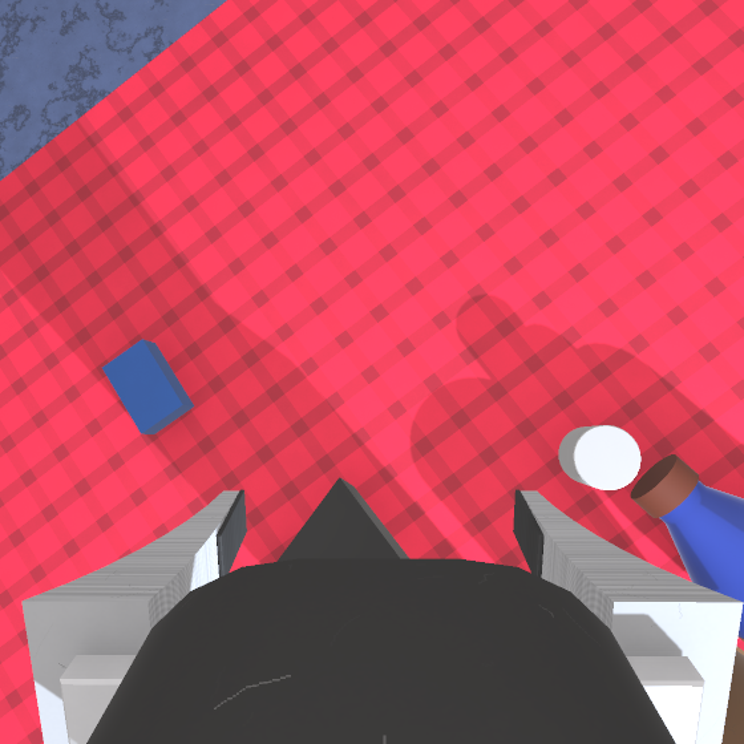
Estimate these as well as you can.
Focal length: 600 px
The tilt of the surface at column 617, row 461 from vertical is 90 deg.
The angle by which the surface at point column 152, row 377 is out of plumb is 90 deg.
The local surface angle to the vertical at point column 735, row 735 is 1 deg.
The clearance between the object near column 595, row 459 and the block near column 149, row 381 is 8.3 inches.
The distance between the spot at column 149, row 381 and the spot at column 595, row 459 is 9.7 inches.
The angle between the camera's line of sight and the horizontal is 80 deg.
